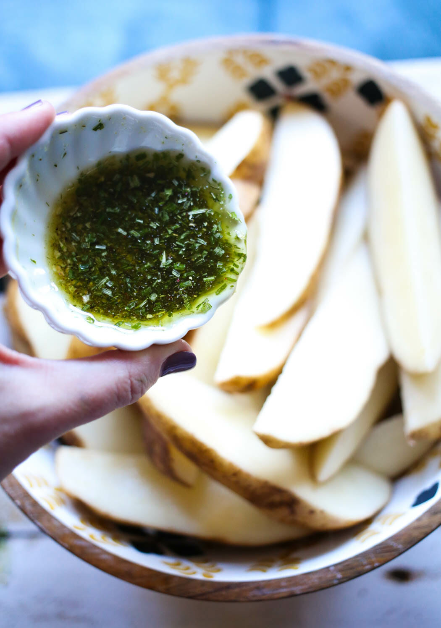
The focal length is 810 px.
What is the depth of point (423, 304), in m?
0.34
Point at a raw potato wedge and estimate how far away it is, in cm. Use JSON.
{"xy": [164, 500], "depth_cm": 34.0}
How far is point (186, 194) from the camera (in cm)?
29.2
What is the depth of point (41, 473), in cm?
33.9
